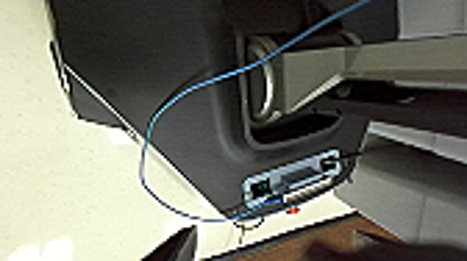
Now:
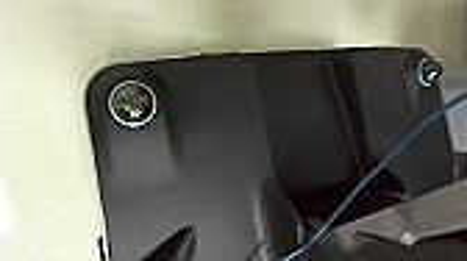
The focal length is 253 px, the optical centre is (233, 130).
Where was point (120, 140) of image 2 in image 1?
out of view
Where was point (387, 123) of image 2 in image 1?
out of view
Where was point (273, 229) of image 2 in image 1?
[217, 46]
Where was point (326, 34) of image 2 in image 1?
out of view
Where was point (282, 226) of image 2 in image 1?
[224, 40]
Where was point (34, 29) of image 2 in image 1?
out of view
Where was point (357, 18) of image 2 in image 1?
out of view
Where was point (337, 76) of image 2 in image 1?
out of view
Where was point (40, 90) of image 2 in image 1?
out of view
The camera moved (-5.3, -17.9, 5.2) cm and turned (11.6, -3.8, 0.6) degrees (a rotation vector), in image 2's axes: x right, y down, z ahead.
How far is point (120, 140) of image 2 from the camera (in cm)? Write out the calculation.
Same point in image 1: out of view, so can't triangulate
Depth by eye ≈ 30.2 cm
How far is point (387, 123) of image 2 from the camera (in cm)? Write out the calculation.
Same point in image 1: out of view, so can't triangulate
Depth by eye ≈ 46.3 cm
